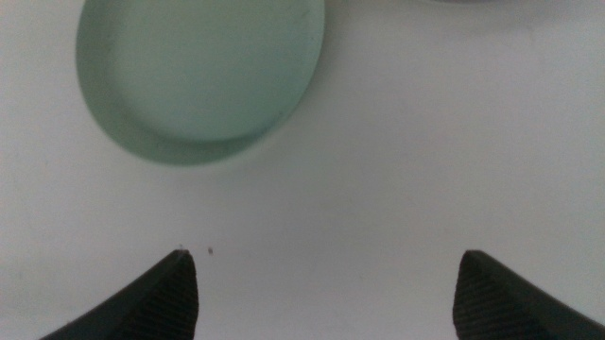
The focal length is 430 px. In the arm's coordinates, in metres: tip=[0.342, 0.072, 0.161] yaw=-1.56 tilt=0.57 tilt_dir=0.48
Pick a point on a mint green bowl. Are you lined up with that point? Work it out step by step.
Mint green bowl: at (199, 76)
Spot straight below the gripper: (383, 255)
Gap right in the picture: about -0.131 m
Gap up in the picture: about 0.127 m
Picture right, in the arm's axes = (cos(yaw), sin(yaw)) = (cos(-1.56), sin(-1.56)) = (0.011, -1.000)
Picture up, in the arm's axes = (-sin(yaw), cos(yaw)) = (1.000, 0.011)
Move = gap right * picture right + gap up * picture up = -0.131 * (0.011, -1.000) + 0.127 * (1.000, 0.011) = (0.126, 0.132) m
Goal = tip + move = (0.342, 0.072) + (0.126, 0.132) = (0.468, 0.204) m
Distance to move = sqrt(0.126^2 + 0.132^2) = 0.182 m
Lined up (within 0.02 m)? 0.182 >= 0.02, so no
